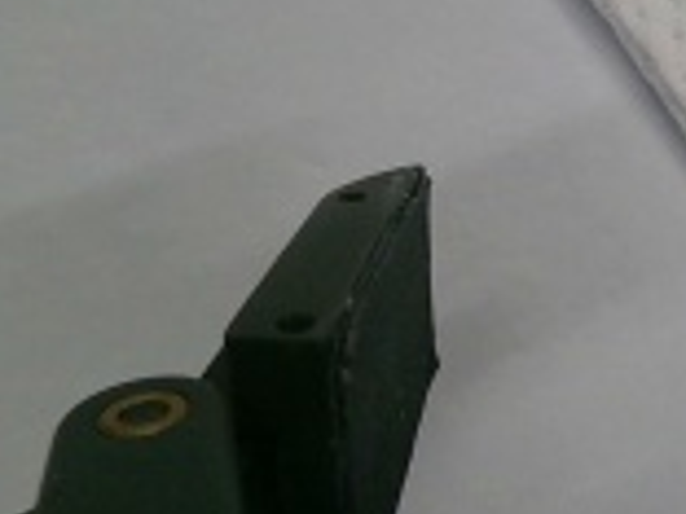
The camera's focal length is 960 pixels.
- How far does the camera sit from the spot at pixel (50, 72), in mm? No need to be exact. Format: JSON
- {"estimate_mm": 148}
- How far does the camera sit from the spot at pixel (6, 393), in mm? No need to be exact. Format: JSON
- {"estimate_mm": 134}
- How far does the camera sit from the spot at pixel (151, 59), in mm? No need to be exact. Format: JSON
- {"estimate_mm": 150}
- How far does the camera sit from the spot at pixel (340, 54), in mm? No need to be exact. Format: JSON
- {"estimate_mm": 154}
- How far does the camera sit from the spot at pixel (178, 265), in mm? No need to be exact. Format: JSON
- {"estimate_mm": 141}
